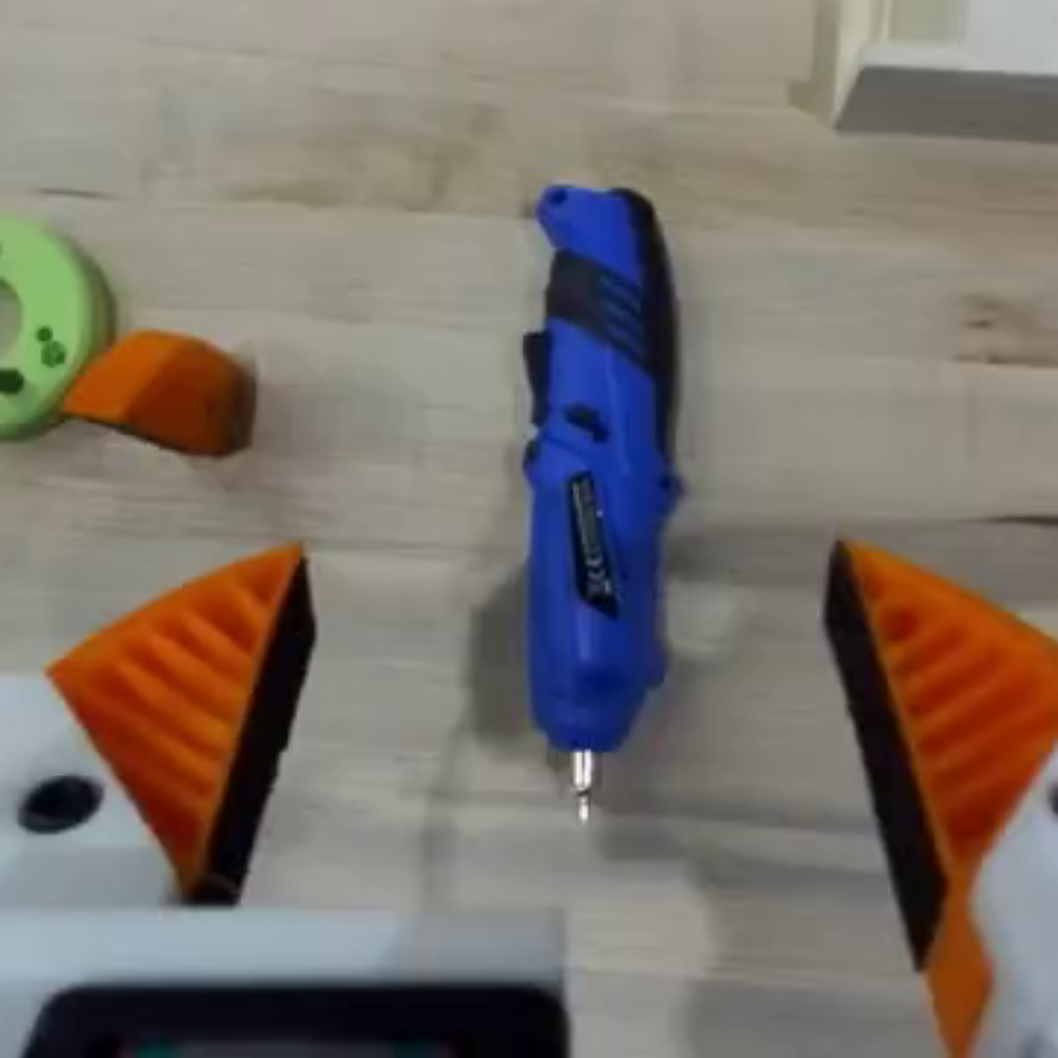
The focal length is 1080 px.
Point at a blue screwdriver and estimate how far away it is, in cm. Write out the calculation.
Position in the image: (603, 348)
Opposite edges: (601, 192), (601, 753)
Apparent span = 753 - 192 = 561 px
Real span: about 19.9 cm
Distance from the camera = focal length * real span / apparent span = 1080 * 19.9 / 561 = 38.3 cm
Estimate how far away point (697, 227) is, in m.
0.420
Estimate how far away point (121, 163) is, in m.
0.434
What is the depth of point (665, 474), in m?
0.383
